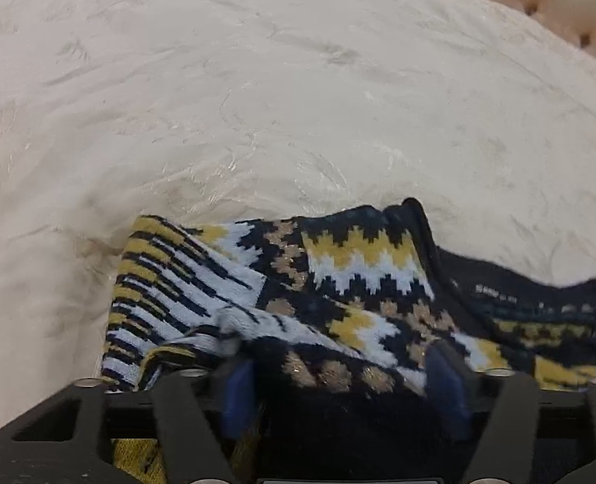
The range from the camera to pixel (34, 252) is 0.19 m.
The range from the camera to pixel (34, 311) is 0.17 m.
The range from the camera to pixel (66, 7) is 0.38 m.
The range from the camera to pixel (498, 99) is 0.57 m.
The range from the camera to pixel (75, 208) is 0.21 m.
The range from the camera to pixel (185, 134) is 0.29 m.
